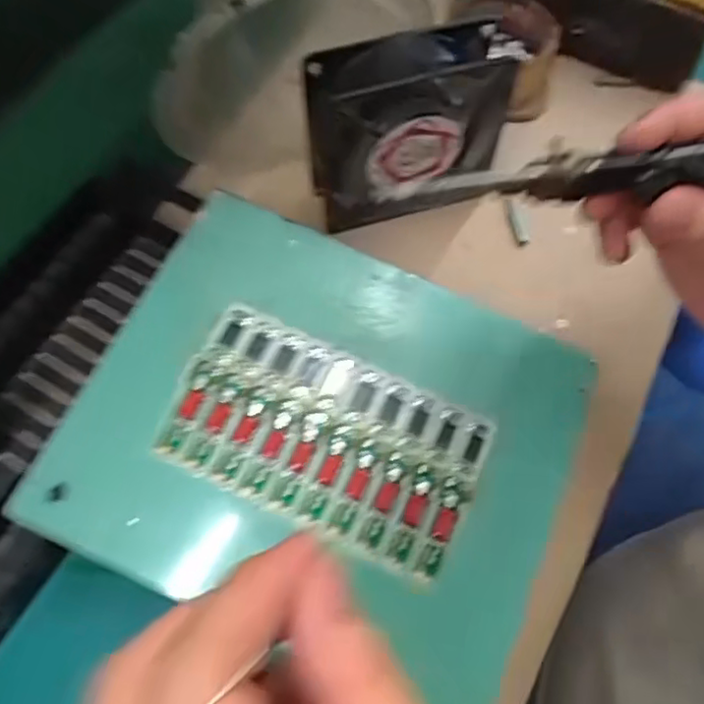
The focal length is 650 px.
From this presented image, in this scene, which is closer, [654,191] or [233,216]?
[654,191]

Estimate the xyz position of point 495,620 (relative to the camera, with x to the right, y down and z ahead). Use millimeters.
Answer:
(72, 136, 332)

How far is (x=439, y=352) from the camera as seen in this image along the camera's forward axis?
385 millimetres

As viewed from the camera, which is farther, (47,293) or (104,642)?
(47,293)

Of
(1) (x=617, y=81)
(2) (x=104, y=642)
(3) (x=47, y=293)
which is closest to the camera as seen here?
(2) (x=104, y=642)

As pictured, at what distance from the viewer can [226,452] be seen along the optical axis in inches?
13.90

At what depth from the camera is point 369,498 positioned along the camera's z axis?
35.1 centimetres

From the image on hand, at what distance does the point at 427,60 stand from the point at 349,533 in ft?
0.88

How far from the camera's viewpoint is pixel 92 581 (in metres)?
0.33

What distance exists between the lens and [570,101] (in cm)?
50.1

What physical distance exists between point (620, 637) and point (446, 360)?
0.570 feet

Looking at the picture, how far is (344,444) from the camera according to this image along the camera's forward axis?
35.9cm

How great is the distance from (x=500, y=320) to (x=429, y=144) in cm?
11.7

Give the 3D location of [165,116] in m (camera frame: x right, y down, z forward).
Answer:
(-0.110, -0.139, 0.387)

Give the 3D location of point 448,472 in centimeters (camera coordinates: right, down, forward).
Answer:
(5.3, 6.6, 35.9)

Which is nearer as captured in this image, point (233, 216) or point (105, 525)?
point (105, 525)

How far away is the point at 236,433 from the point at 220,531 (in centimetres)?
5.2

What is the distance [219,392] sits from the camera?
0.36 meters

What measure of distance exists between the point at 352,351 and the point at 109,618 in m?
0.19

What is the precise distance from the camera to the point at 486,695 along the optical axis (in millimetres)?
316

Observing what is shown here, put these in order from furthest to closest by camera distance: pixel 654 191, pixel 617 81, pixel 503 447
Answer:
pixel 617 81 → pixel 503 447 → pixel 654 191

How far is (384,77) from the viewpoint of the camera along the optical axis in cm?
38.1
